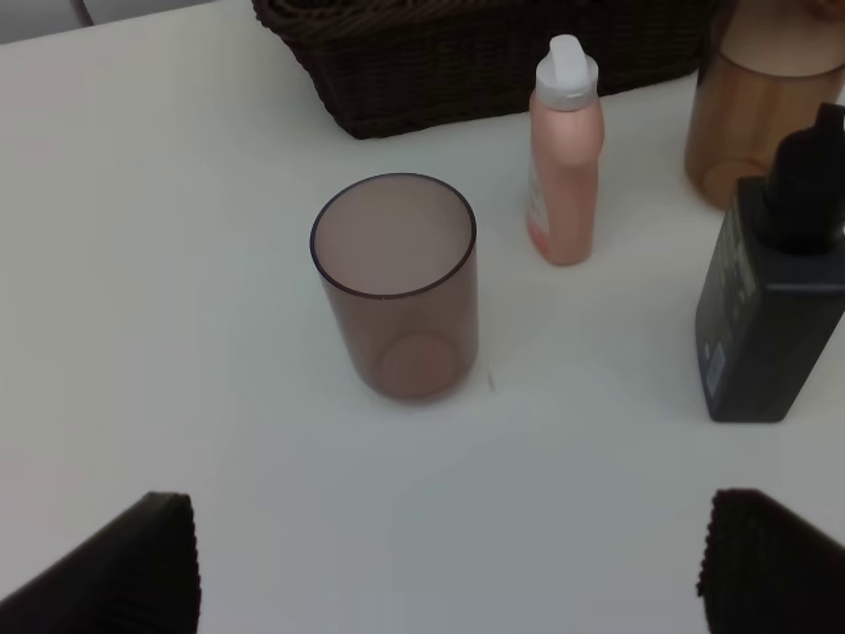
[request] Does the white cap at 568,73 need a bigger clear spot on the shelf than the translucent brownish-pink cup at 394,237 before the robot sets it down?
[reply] No
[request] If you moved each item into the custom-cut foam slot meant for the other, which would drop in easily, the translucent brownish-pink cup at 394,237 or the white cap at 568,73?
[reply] The white cap
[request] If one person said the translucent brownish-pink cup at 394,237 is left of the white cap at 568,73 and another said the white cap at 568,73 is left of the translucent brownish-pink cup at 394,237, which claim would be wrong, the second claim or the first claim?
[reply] The second claim
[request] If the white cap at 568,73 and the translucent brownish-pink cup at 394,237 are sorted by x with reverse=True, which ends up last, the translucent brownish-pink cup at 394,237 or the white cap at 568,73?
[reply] The translucent brownish-pink cup
